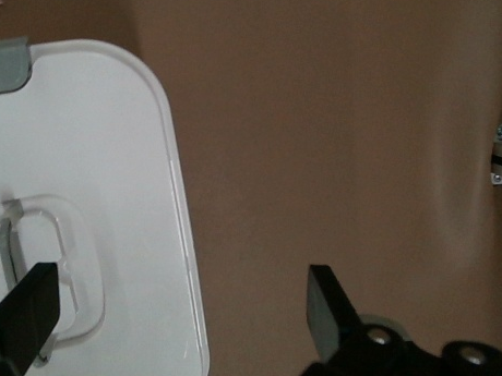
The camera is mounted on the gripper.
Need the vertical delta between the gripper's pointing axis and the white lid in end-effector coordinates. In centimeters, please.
3.9 cm up
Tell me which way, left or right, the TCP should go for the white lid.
left
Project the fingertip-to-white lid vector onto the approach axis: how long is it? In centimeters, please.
about 13.2 cm
